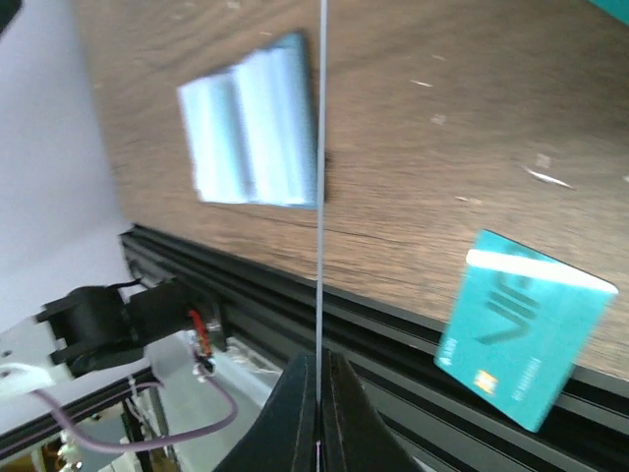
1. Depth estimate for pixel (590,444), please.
Around 16.5 centimeters
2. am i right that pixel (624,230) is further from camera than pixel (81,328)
No
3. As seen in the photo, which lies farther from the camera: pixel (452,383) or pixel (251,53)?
Pixel (251,53)
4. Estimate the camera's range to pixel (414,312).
Around 21.7 centimeters
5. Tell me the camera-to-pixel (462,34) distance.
Around 15.7 centimeters
